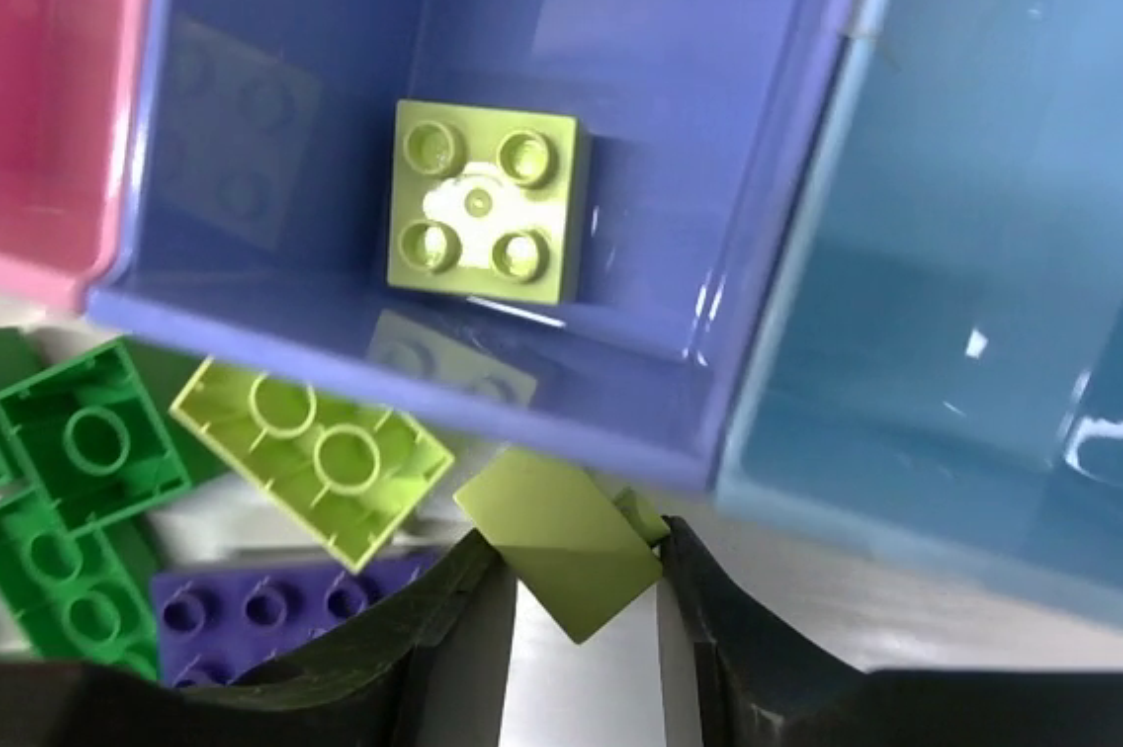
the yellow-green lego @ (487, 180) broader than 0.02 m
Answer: yes
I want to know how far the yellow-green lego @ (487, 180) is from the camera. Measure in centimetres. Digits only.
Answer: 13.4
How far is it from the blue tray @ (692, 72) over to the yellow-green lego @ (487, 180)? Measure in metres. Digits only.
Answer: 0.045
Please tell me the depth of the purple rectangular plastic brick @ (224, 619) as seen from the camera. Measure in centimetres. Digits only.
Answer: 15.8
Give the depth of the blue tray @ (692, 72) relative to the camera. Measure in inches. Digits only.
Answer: 5.7
